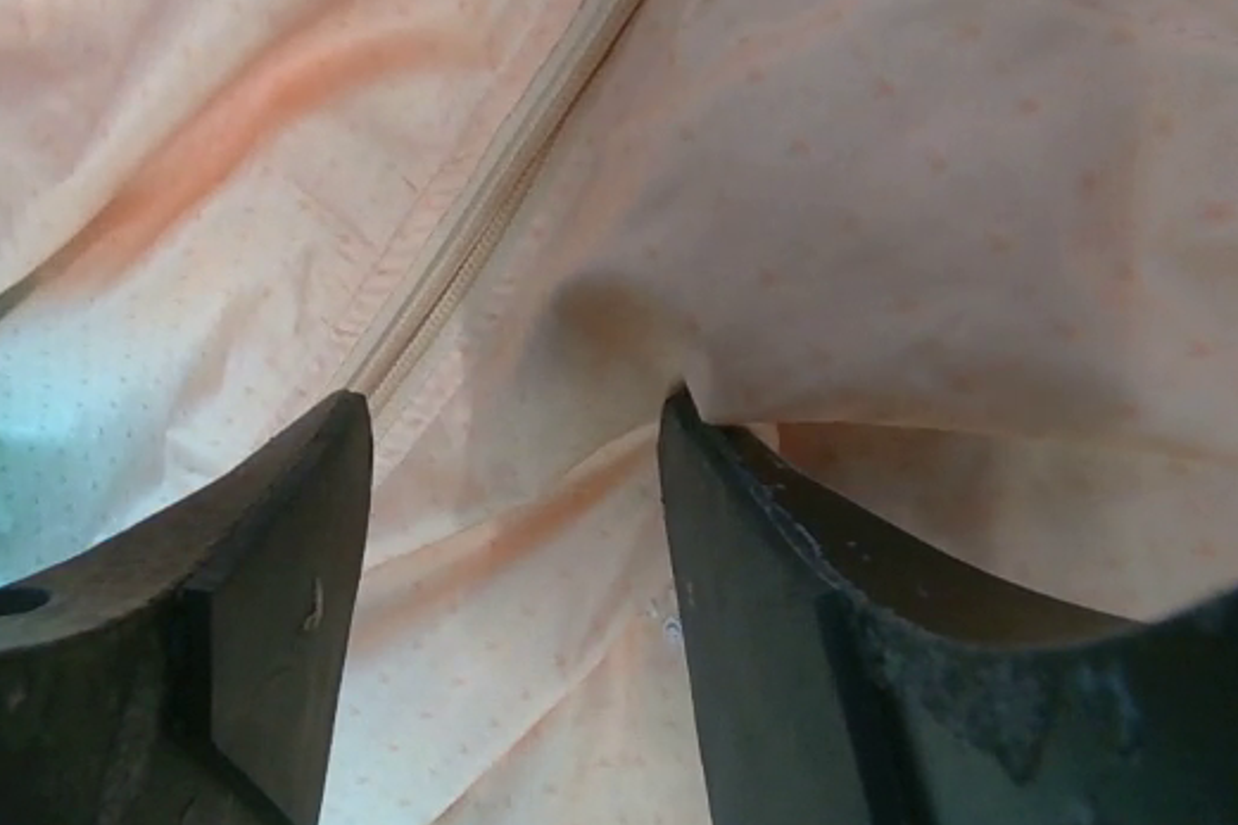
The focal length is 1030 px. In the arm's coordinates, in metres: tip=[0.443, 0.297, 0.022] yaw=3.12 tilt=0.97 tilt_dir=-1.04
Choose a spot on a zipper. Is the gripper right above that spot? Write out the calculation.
Zipper: at (478, 205)
Where the gripper would land: (547, 404)
Offset right in the picture ~ -0.016 m
Offset up in the picture ~ 0.030 m
Picture right, in the arm's axes = (cos(yaw), sin(yaw)) = (cos(3.12), sin(3.12)) = (-1.000, 0.022)
Picture up, in the arm's axes = (-sin(yaw), cos(yaw)) = (-0.022, -1.000)
Move = offset right * picture right + offset up * picture up = -0.016 * (-1.000, 0.022) + 0.030 * (-0.022, -1.000) = (0.015, -0.030) m
New position = tip + move = (0.443, 0.297) + (0.015, -0.030) = (0.458, 0.267) m
Length of the move = sqrt(0.015**2 + (-0.030)**2) = 0.034 m
Lined up (within 0.02 m)? 0.034 >= 0.02, so no
